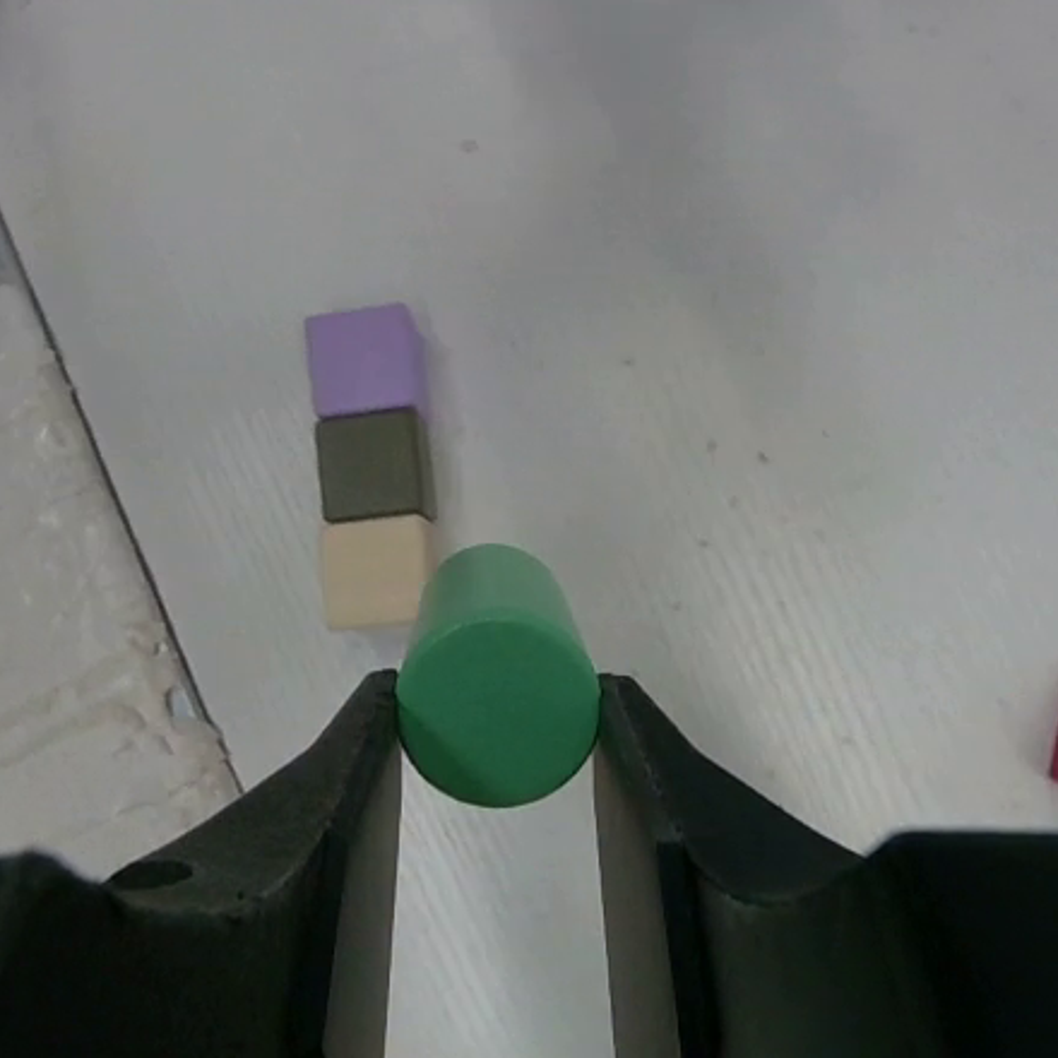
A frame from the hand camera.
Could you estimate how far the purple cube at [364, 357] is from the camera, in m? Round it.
Roughly 0.26m from the viewpoint.

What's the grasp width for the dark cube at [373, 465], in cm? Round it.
About 3cm, judging by the image.

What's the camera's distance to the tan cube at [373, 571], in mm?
The depth is 260mm.

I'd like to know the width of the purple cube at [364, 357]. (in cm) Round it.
About 3cm.

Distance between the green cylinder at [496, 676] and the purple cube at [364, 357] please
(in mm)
Looks like 153mm.

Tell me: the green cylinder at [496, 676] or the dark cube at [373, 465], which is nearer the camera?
The green cylinder is closer.

